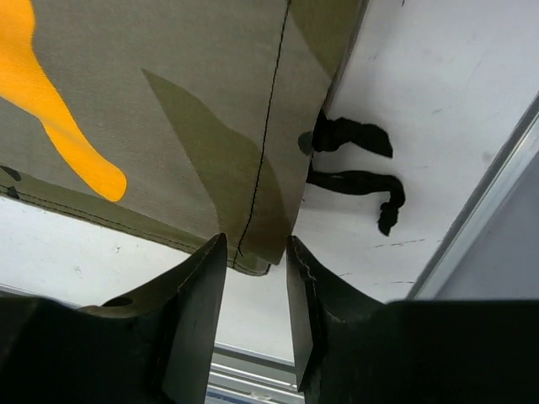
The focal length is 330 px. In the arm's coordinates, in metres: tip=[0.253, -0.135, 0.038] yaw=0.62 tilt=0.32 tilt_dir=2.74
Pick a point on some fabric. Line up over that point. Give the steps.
Fabric: at (154, 117)
Going straight down, the gripper lands at: (263, 219)
Gap right in the image ≈ -0.050 m
Gap up in the image ≈ 0.048 m
Image right, in the arm's axes = (cos(yaw), sin(yaw)) = (cos(0.62), sin(0.62)) = (0.814, 0.581)
Image up, in the arm's axes = (-sin(yaw), cos(yaw)) = (-0.581, 0.814)
Move = gap right · image right + gap up · image up = -0.050 · (0.814, 0.581) + 0.048 · (-0.581, 0.814) = (-0.069, 0.010) m
Goal = tip + move = (0.253, -0.135) + (-0.069, 0.010) = (0.184, -0.125) m
Length of the move = √((-0.069)² + 0.010²) = 0.070 m
Lined up before the move (within 0.02 m)? 0.070 ≥ 0.02, so no
